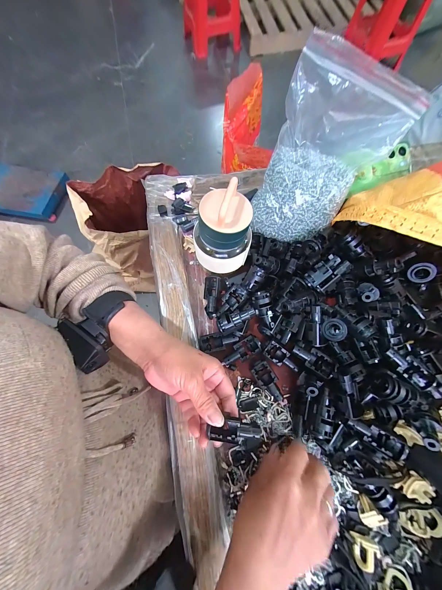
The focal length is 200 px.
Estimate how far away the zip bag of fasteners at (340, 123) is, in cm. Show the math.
Edges: (376, 61), (265, 236)
True size ~ 25.7 cm
Size in pixels = sqrt((376 - 265)**2 + (236 - 61)**2) = 207 px
Depth = focal length * true size / size in pixels = 200 * 25.7 / 207 = 24.8 cm
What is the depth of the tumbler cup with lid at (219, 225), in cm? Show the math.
Edges: (233, 177), (228, 273)
True size ~ 12.1 cm
Size in pixels = sqrt((233 - 228)**2 + (273 - 177)**2) = 96 px
Depth = focal length * true size / size in pixels = 200 * 12.1 / 96 = 25.2 cm
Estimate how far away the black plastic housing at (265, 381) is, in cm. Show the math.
Edges: (253, 360), (281, 401)
True size ~ 6.5 cm
Size in pixels = sqrt((281 - 253)**2 + (401 - 360)**2) = 50 px
Depth = focal length * true size / size in pixels = 200 * 6.5 / 50 = 26.0 cm
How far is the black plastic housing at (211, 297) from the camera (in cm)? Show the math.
Edges: (214, 275), (210, 319)
True size ~ 6.4 cm
Size in pixels = sqrt((214 - 210)**2 + (319 - 275)**2) = 44 px
Depth = focal length * true size / size in pixels = 200 * 6.4 / 44 = 29.1 cm
